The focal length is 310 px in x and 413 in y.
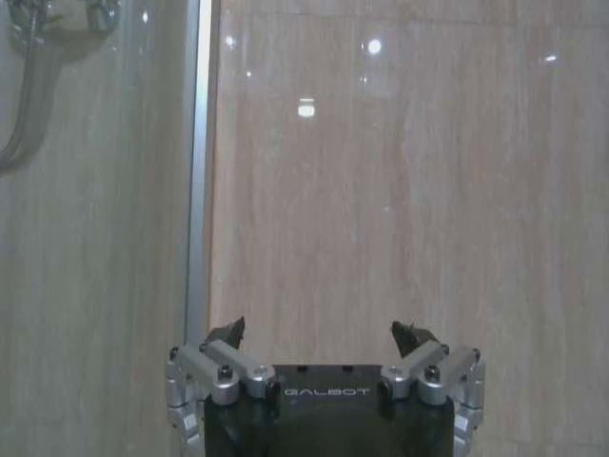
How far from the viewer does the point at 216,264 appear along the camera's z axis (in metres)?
0.509

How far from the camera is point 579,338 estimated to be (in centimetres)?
49.9

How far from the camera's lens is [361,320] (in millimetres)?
503

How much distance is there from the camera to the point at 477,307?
0.509 meters

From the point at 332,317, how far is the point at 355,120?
26.4 cm

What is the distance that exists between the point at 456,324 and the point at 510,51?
400 mm

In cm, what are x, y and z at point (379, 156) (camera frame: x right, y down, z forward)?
(13.2, -10.5, 54.5)

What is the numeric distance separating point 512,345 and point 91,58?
813mm

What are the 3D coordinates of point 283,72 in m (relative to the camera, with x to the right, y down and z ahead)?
(-0.040, -0.223, 0.562)

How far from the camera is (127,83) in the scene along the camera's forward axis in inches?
20.46

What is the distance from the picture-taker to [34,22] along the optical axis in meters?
0.556

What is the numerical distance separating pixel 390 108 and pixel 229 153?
0.969ft

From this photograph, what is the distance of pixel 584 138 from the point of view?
21.51 inches

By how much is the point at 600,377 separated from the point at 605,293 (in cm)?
10.3

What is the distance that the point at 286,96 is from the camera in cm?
55.7

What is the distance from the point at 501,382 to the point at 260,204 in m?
0.454

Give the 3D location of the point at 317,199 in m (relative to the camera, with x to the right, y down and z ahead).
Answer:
(0.021, -0.047, 0.532)

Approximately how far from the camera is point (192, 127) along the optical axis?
0.499 metres
